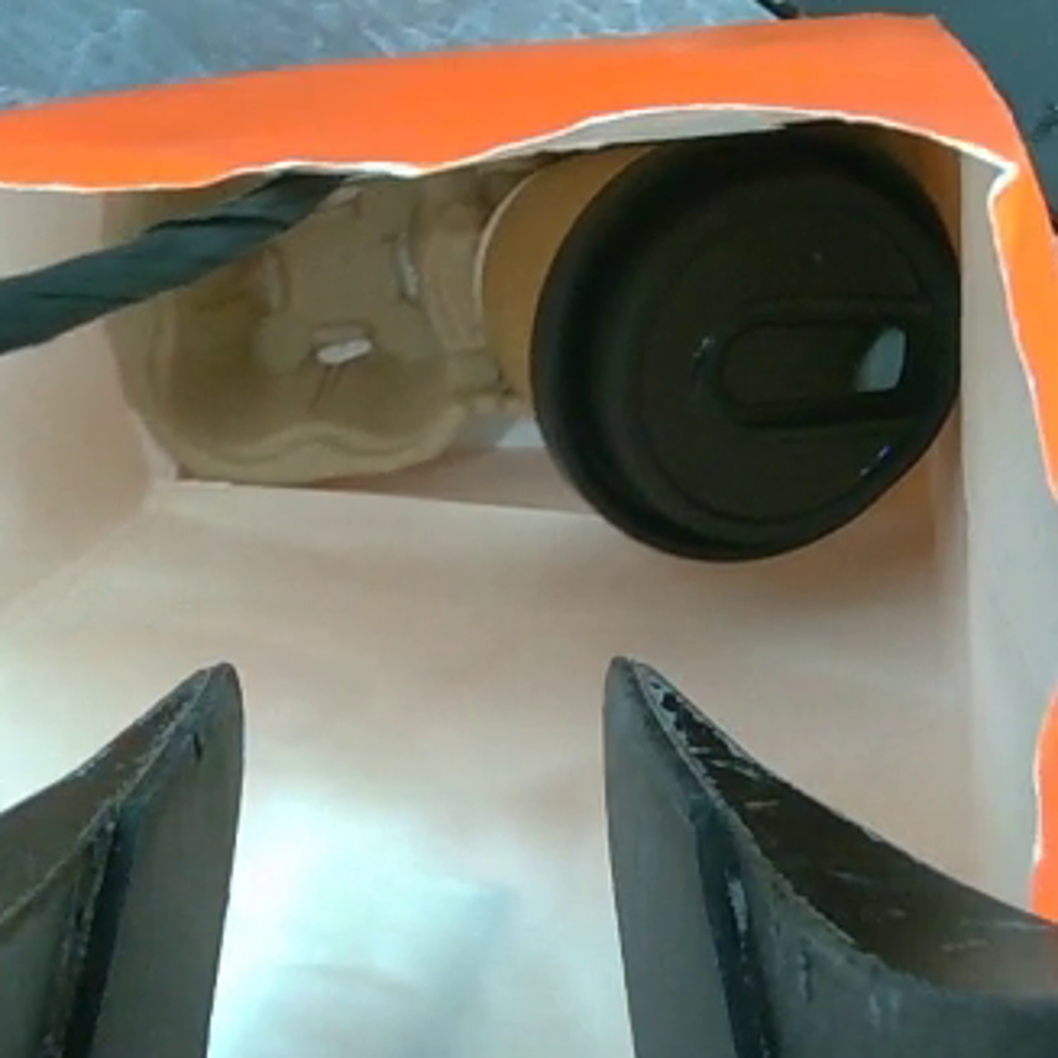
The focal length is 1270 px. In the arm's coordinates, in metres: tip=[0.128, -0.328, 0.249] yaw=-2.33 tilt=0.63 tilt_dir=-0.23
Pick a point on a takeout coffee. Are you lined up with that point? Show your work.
Takeout coffee: at (758, 347)
Going straight down, the gripper lands at: (616, 452)
Offset right in the image: about 0.024 m
Offset up in the image: about 0.020 m
Image right, in the arm's axes = (cos(yaw), sin(yaw)) = (cos(-2.33), sin(-2.33)) = (-0.688, -0.725)
Image up, in the arm's axes = (-sin(yaw), cos(yaw)) = (0.725, -0.688)
Move = offset right * image right + offset up * image up = 0.024 * (-0.688, -0.725) + 0.020 * (0.725, -0.688) = (-0.002, -0.031) m
Goal = tip + move = (0.128, -0.328) + (-0.002, -0.031) = (0.126, -0.359) m
Distance to move = sqrt((-0.002)^2 + (-0.031)^2) = 0.031 m
Lined up (within 0.02 m)? 0.031 >= 0.02, so no
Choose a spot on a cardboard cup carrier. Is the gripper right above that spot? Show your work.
Cardboard cup carrier: at (305, 347)
Going straight down, the gripper lands at: (616, 452)
Offset right in the image: about -0.113 m
Offset up in the image: about -0.007 m (measured parallel to the ground, though from here the point appears above the landing spot)
Image right, in the arm's axes = (cos(yaw), sin(yaw)) = (cos(-2.33), sin(-2.33)) = (-0.688, -0.725)
Image up, in the arm's axes = (-sin(yaw), cos(yaw)) = (0.725, -0.688)
Move = offset right * image right + offset up * image up = -0.113 * (-0.688, -0.725) + (-0.007) * (0.725, -0.688) = (0.073, 0.087) m
Goal = tip + move = (0.128, -0.328) + (0.073, 0.087) = (0.201, -0.241) m
Distance to move = sqrt(0.073^2 + 0.087^2) = 0.114 m
Lined up (within 0.02 m)? 0.114 >= 0.02, so no
